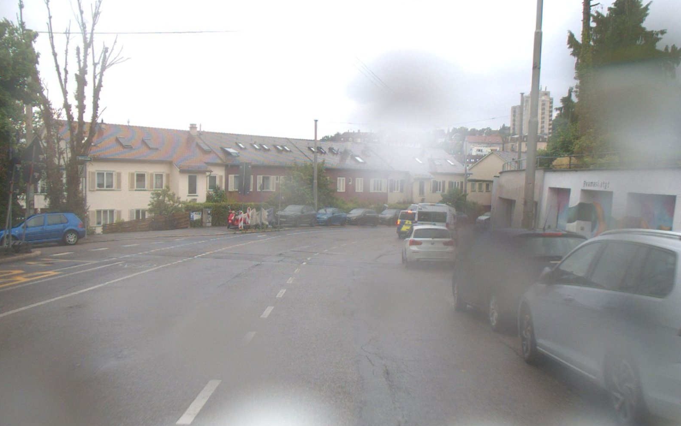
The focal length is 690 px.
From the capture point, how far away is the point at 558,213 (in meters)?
22.5

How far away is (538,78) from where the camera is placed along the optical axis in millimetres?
22942

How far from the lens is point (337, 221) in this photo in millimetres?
57514

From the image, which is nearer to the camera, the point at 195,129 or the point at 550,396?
the point at 550,396

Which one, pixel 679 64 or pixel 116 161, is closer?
pixel 679 64

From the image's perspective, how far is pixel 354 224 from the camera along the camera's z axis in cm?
6097

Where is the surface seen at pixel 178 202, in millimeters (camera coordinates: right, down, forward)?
(-11983, -753, 51000)

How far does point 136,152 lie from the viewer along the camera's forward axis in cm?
5810

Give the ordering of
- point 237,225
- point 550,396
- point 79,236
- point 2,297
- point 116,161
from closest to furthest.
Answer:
point 550,396, point 2,297, point 79,236, point 237,225, point 116,161

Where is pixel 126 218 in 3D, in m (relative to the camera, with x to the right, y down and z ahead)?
(-17.61, 0.39, 56.79)

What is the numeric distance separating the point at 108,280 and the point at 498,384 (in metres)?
10.9

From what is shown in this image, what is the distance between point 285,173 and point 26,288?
5650 cm

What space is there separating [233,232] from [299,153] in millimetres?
31937

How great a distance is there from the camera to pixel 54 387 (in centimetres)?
627

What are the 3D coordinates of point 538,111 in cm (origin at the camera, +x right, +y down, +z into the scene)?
(657, -322, 2297)

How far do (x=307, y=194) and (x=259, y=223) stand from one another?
14.0 m

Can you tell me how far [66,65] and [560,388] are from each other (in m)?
35.1

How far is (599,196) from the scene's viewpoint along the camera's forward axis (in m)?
18.9

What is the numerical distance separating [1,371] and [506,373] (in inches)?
200

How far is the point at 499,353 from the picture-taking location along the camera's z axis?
27.4 feet

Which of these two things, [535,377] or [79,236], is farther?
[79,236]

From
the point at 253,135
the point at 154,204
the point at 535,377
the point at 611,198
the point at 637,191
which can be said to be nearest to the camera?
the point at 535,377

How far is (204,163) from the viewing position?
6138 centimetres
